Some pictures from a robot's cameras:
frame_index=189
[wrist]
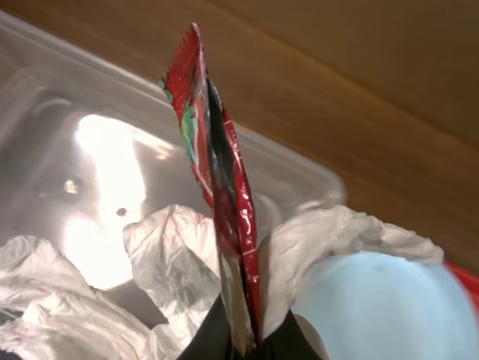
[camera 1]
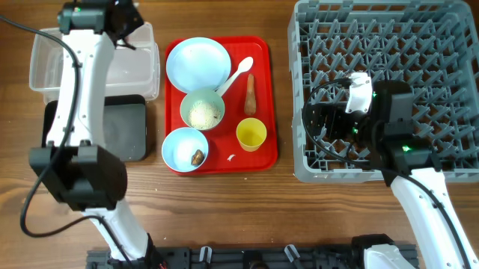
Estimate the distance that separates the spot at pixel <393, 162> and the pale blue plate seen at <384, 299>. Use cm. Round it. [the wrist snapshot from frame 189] about 15 cm
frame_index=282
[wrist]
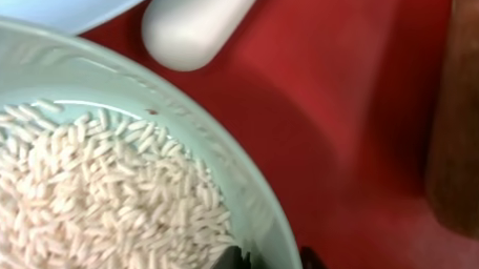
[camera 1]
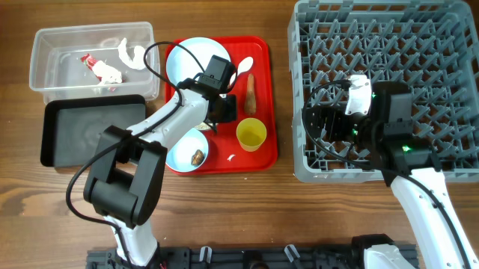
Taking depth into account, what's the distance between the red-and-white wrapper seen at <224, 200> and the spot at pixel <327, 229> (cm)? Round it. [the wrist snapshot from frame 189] about 3 cm
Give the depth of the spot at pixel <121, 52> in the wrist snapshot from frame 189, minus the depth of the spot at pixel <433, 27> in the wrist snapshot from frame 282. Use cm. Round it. 25 cm
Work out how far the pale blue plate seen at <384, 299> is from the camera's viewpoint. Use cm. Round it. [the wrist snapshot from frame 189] about 31 cm
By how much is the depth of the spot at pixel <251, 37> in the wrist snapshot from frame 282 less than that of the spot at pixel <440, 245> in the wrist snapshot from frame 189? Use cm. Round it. 23 cm
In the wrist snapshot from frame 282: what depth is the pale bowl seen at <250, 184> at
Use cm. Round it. about 9 cm
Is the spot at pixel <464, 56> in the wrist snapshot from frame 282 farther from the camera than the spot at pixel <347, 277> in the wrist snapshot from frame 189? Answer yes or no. no
